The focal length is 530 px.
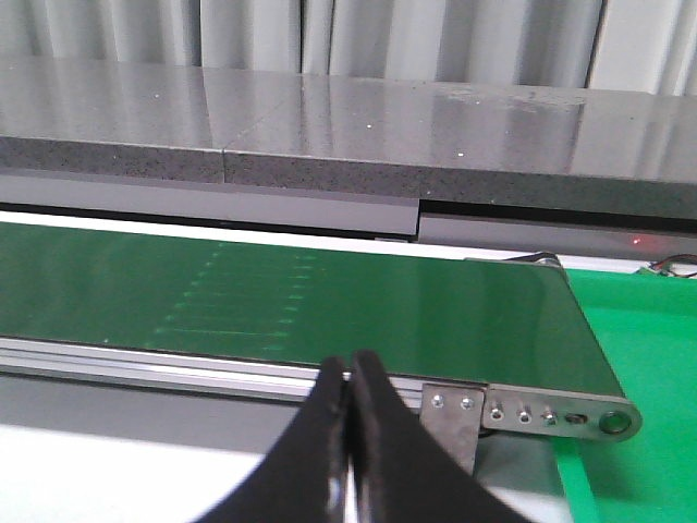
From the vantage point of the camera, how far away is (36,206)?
661 millimetres

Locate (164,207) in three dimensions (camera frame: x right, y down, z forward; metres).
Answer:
(-0.214, -0.049, 0.640)

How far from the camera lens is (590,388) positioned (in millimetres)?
294

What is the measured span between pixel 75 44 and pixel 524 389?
51.40 inches

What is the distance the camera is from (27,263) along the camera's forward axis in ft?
1.31

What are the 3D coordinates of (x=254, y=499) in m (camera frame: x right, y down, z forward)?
(-0.011, 0.030, 0.066)

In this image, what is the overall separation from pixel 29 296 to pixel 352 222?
1.146 ft

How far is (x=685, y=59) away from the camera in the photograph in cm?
105.4

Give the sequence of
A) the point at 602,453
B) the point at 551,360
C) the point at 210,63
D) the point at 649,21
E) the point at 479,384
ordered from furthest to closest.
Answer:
1. the point at 210,63
2. the point at 649,21
3. the point at 602,453
4. the point at 551,360
5. the point at 479,384

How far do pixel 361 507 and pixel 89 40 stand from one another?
4.542 ft

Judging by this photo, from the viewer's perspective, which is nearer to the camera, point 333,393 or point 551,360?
point 333,393

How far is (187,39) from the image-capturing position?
1.23m

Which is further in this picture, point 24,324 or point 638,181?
point 638,181

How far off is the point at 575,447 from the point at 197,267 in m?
0.28

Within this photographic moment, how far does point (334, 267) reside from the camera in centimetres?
41.2

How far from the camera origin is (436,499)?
6.4 centimetres

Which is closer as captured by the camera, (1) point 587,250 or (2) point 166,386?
(2) point 166,386

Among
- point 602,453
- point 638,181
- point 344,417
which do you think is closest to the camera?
point 344,417

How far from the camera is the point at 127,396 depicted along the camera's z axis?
1.243 ft

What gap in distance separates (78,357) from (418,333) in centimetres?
20.5

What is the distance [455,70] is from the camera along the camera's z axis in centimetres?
121.0

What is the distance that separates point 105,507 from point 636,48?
116.9 centimetres

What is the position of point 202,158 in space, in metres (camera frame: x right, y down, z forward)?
(-0.159, -0.100, 0.597)
